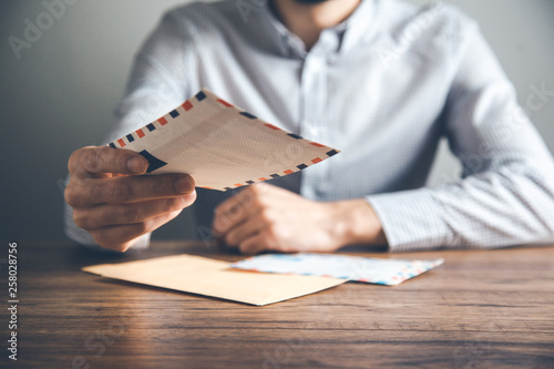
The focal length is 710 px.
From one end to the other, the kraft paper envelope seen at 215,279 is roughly eighteen centimetres.
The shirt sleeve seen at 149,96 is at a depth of seventy-seven centimetres.
